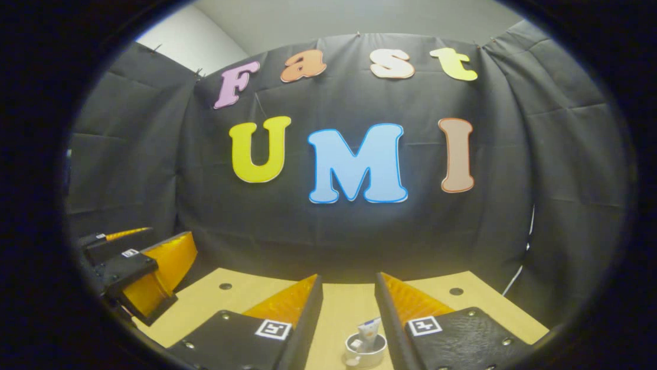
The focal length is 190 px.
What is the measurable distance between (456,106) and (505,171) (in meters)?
0.377

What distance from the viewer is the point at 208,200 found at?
76.7 centimetres

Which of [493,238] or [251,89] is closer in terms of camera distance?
[493,238]

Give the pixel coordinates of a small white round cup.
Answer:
[365, 351]

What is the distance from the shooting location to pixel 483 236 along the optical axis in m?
0.570

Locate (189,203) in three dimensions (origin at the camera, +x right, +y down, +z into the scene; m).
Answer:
(-0.695, 0.092, 0.751)

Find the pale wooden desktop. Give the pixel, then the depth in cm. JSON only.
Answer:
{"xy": [333, 307], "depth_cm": 48.0}

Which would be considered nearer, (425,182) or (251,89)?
(425,182)

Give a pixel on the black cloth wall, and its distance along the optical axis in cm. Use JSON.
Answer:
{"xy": [345, 230], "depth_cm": 66.3}

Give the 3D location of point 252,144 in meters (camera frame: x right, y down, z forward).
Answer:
(-0.314, -0.189, 0.720)

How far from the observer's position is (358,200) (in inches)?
25.64

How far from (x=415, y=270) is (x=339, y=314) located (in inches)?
14.94

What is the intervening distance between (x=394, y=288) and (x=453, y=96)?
2.676ft

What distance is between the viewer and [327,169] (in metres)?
0.664

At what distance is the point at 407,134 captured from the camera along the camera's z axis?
2.015 feet

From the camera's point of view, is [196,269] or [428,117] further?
[196,269]

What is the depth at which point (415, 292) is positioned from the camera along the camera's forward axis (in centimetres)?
9.2

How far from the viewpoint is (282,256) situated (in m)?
0.709

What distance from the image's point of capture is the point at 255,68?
72.4cm

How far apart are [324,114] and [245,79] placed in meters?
0.502
